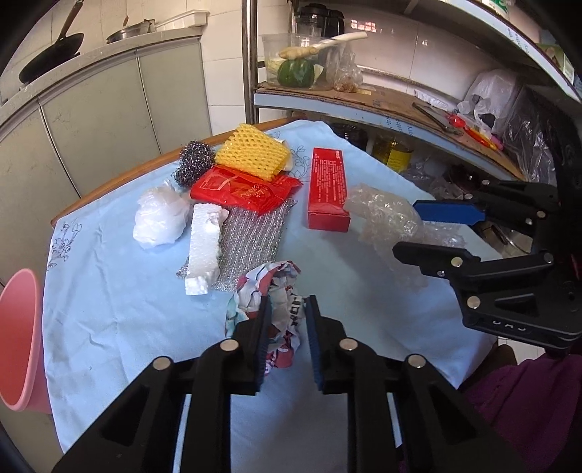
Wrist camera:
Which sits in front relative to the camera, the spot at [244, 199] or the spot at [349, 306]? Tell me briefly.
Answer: the spot at [349, 306]
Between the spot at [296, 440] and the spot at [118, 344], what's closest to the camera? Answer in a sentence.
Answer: Pretty sure it's the spot at [296, 440].
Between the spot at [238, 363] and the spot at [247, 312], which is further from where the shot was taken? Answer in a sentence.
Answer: The spot at [247, 312] is further away.
